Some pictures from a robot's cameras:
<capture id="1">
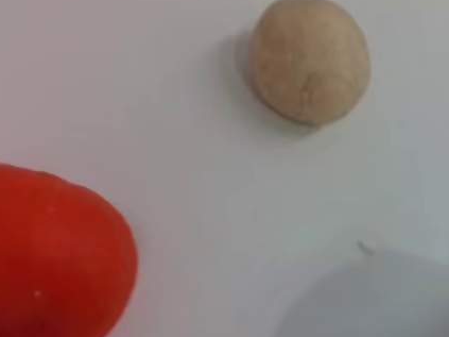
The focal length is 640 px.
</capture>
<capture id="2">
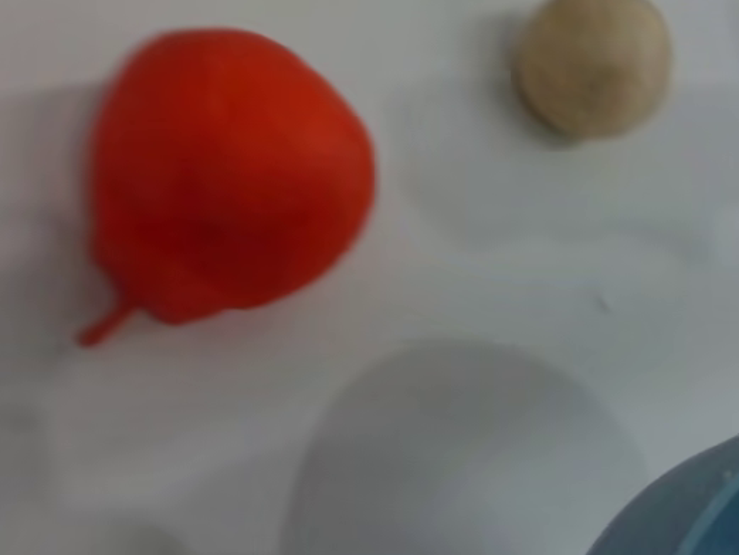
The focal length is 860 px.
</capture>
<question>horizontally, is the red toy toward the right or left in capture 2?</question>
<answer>Left.</answer>
